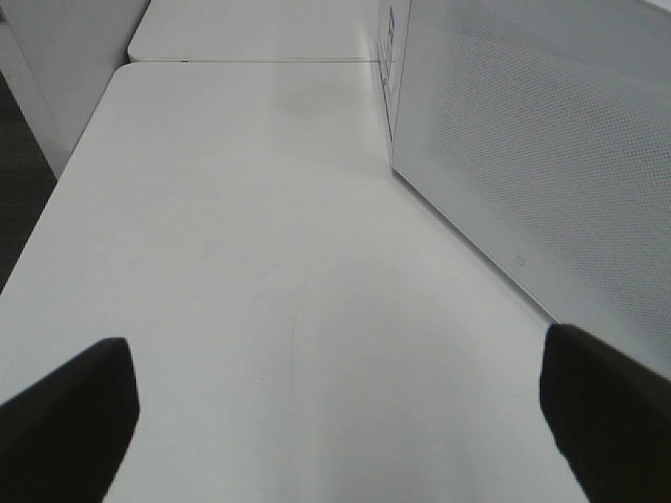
Find which of the spot at (117,363) and the spot at (546,258) lies farther from the camera.
spot at (546,258)

Distance from the spot at (50,33) to the spot at (342,257) (meters)? Digits only.
0.385

Tell me the distance from the viewpoint to the spot at (427,208). [meters] Digits only.
0.530

Would you say the spot at (653,201) or the spot at (50,33) is farther from the camera?
spot at (50,33)

From this vantage point, how far off is the spot at (287,163) (meters)? Digits only.
0.575

